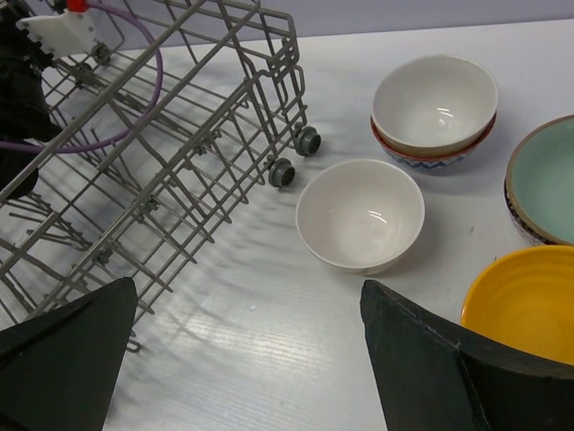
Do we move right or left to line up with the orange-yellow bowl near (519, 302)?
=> Right.
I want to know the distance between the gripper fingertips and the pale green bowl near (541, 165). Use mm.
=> About 318 millimeters.
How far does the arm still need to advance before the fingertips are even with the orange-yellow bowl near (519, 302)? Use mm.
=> About 74 millimeters.
